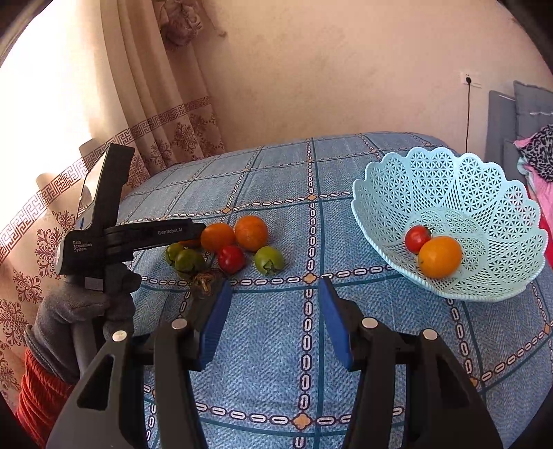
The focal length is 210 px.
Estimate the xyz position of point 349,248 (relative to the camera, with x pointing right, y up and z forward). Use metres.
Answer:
(0.078, -0.021, 0.210)

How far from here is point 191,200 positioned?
0.36 meters

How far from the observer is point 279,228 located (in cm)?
26.5

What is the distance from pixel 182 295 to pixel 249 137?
3.647 ft

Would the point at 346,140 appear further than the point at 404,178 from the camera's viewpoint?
Yes

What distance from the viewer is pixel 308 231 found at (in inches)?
9.67

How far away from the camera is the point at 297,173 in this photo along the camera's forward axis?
355 millimetres

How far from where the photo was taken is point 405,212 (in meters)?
0.22

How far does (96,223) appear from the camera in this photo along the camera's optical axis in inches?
4.83

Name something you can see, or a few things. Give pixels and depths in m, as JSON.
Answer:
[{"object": "pale blue lattice basket", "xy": [449, 180], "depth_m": 0.203}, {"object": "red tomato", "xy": [231, 259], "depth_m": 0.215}]

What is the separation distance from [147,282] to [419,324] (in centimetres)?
30.1

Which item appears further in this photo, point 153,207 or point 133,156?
point 133,156

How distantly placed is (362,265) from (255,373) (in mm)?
136

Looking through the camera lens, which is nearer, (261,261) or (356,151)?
(261,261)

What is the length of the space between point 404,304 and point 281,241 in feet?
0.49

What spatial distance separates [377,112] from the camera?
3.008 ft

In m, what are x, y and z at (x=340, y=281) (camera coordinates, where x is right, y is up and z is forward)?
(0.061, -0.049, 0.185)

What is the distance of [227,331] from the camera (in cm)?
17.0
